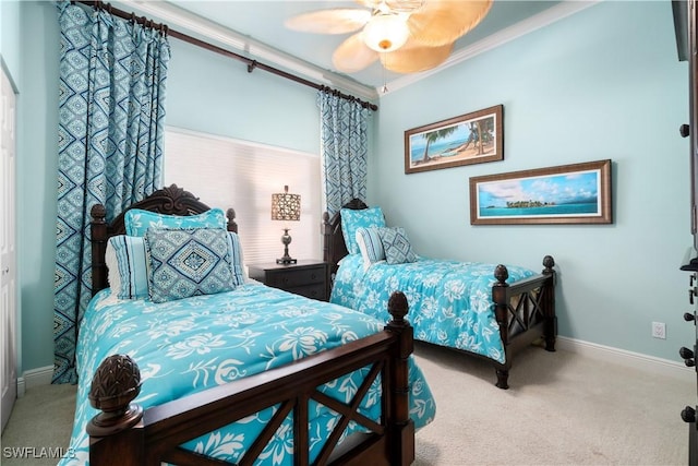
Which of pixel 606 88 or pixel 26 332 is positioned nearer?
pixel 26 332

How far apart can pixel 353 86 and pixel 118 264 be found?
3.44m

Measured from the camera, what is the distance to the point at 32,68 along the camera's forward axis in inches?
86.4

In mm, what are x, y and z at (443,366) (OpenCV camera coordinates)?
(755, 1065, 2590)

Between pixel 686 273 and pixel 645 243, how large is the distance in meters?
0.30

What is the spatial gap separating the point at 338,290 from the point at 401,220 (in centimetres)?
140

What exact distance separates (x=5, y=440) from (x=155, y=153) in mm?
1948

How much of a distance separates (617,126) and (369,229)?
2258mm

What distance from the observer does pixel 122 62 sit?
2.44 meters

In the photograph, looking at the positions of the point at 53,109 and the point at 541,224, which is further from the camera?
the point at 541,224

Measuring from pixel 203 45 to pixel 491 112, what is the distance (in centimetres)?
282

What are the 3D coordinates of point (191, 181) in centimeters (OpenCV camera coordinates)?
(-145, -47, 297)

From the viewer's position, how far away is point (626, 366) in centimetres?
254

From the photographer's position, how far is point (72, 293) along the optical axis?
226 cm

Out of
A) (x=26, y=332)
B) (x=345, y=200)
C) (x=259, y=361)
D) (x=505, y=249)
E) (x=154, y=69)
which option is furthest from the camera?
(x=345, y=200)

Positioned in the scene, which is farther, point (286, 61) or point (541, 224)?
point (286, 61)

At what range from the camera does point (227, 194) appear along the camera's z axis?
3.20 meters

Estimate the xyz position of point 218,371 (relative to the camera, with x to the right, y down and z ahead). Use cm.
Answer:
(-38, 41, 96)

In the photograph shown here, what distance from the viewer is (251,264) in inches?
131

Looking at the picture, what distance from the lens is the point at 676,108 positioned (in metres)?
2.35

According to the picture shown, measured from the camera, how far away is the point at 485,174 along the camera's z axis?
340 centimetres

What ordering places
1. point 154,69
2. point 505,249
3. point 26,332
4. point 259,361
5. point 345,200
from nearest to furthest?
point 259,361 < point 26,332 < point 154,69 < point 505,249 < point 345,200

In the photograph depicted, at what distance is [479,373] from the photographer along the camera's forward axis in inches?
96.0
